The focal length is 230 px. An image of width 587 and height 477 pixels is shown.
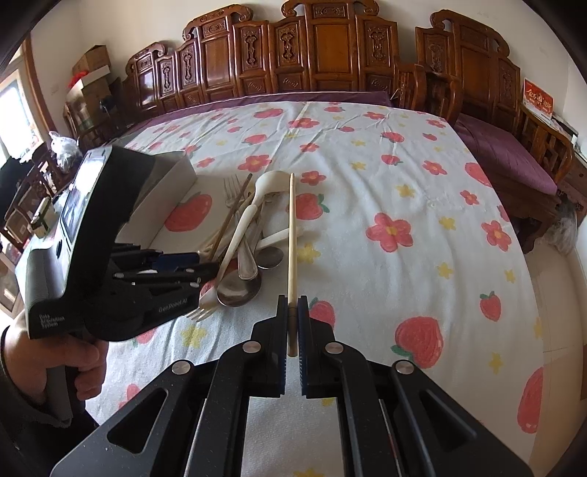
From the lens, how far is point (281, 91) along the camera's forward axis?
3.506 feet

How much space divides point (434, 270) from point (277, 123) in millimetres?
443

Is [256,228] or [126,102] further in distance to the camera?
[126,102]

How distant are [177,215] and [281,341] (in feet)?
0.93

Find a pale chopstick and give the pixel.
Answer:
(292, 235)

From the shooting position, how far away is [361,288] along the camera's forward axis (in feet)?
0.67

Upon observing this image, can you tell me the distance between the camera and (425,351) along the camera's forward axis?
156 millimetres

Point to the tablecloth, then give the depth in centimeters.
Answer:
(385, 191), 28.1 centimeters

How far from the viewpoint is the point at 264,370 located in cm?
7.2

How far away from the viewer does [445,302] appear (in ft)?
0.59

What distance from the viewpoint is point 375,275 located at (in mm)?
209

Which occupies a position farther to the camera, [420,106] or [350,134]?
[420,106]

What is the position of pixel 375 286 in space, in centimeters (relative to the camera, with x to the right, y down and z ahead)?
(7.9, 3.7, 20.2)

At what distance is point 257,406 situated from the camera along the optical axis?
148 millimetres

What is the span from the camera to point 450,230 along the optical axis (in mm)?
229

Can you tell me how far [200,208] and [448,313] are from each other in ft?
1.09

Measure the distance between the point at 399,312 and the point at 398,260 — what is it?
0.06 meters

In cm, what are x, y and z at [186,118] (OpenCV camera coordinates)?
(-37.4, -45.7, 64.0)

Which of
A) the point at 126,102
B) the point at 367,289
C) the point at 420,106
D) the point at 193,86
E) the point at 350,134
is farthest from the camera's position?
the point at 126,102
